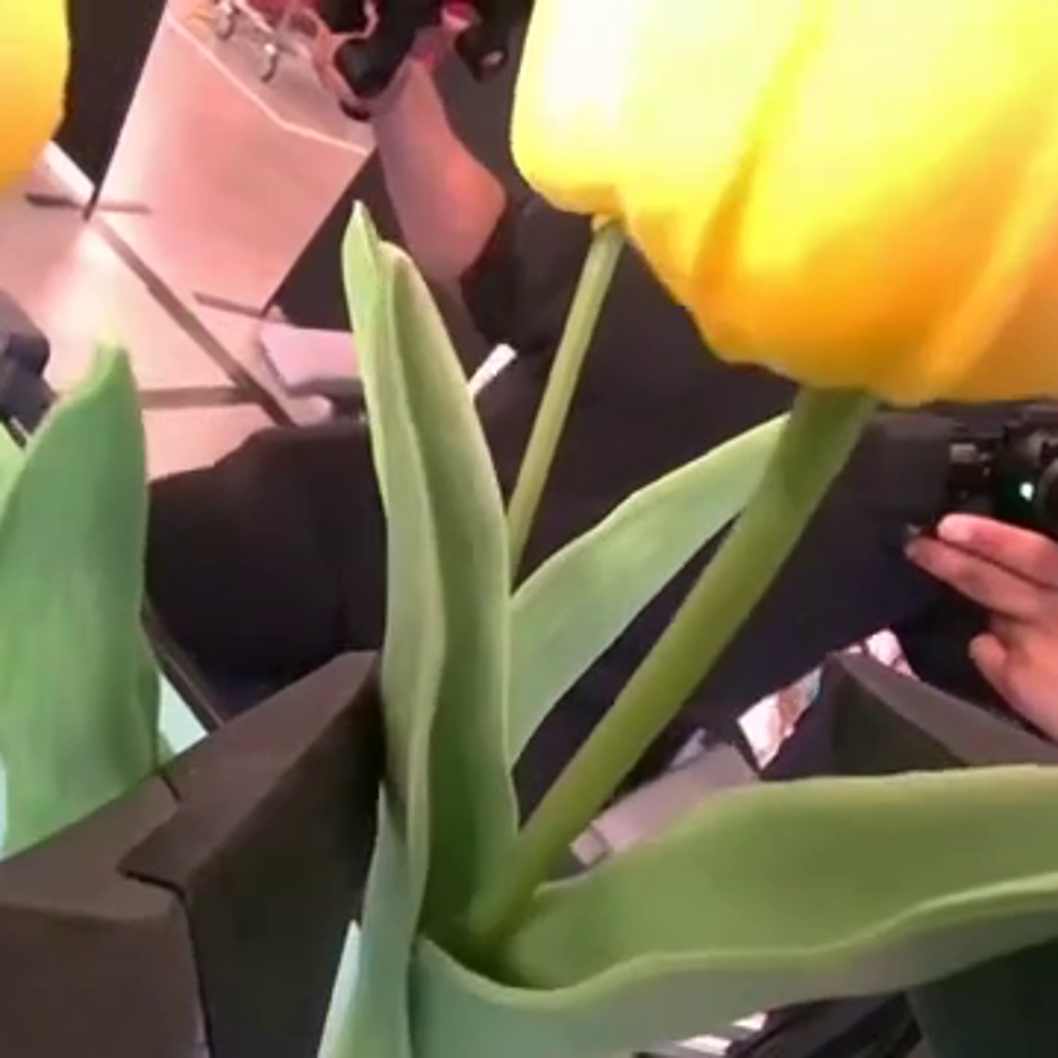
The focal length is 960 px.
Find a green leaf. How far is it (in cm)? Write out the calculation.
Position in the image: (830, 886)
Endpoints: (880, 779), (926, 980)
Size in the image = √((926 - 880)² + (980 - 779)²) = 206 px
Actual size ≈ 1.5 cm
Depth = focal length × actual size / size in the image = 960 × 1.5 / 206 = 7.0 cm
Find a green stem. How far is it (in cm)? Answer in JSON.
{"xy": [504, 906], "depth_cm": 8.9}
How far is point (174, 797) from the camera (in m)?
0.068
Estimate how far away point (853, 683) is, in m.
0.098
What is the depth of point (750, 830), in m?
0.081
